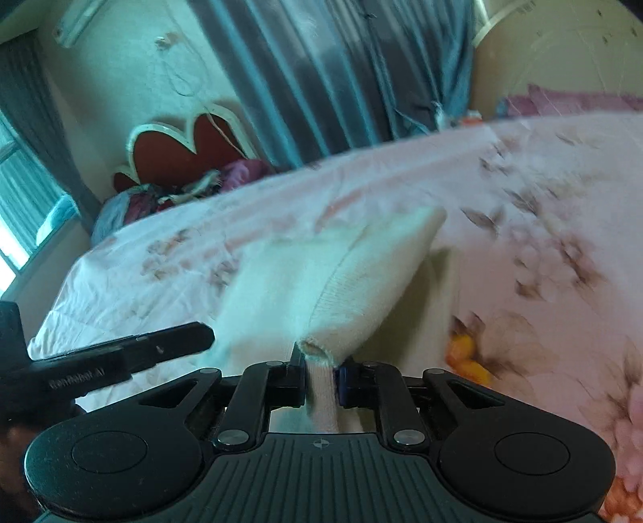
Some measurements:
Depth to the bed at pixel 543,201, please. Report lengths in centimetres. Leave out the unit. 24.8
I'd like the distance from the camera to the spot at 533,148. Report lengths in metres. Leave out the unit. 0.309
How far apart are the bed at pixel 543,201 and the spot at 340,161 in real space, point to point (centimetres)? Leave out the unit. 31.9
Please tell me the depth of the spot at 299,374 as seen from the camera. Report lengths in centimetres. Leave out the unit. 9.5
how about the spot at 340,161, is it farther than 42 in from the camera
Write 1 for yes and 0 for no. 0
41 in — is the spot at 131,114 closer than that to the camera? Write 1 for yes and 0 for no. 0
